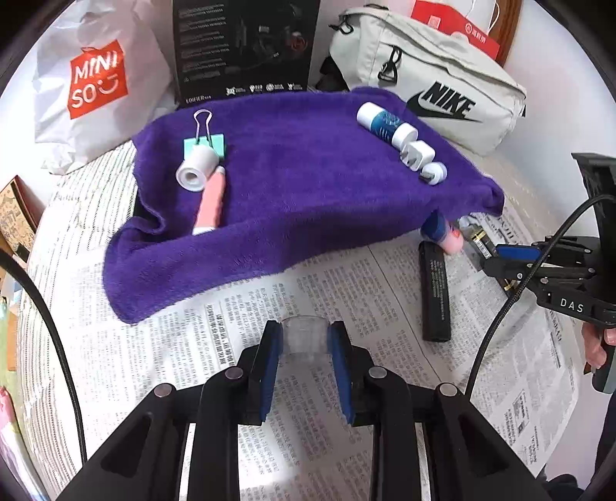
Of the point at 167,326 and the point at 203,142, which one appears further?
the point at 203,142

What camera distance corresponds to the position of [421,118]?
0.29 m

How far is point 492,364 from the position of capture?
0.13 meters

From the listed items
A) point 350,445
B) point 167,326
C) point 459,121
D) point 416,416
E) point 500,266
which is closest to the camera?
point 416,416

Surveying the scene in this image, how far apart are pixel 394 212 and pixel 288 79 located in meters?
0.31

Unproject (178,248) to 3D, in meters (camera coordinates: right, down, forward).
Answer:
(-0.069, -0.010, 0.117)

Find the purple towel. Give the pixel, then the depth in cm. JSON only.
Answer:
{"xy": [300, 192], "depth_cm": 18.9}

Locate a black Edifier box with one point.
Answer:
(246,46)

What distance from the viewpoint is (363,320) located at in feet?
0.48

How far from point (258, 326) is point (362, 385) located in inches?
3.15

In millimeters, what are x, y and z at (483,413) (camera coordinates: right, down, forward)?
(128, 104, 108)

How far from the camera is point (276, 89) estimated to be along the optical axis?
30.4cm

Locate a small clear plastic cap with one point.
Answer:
(303, 333)

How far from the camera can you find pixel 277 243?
138 mm

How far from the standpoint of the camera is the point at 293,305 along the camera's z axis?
0.481ft

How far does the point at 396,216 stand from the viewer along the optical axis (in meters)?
0.16

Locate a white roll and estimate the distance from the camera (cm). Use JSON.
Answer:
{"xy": [196, 169], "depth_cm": 16.0}

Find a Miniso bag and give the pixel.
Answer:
(95,76)

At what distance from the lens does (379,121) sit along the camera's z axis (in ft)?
0.77

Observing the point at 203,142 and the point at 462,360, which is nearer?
the point at 462,360

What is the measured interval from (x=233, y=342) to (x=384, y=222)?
0.13 m
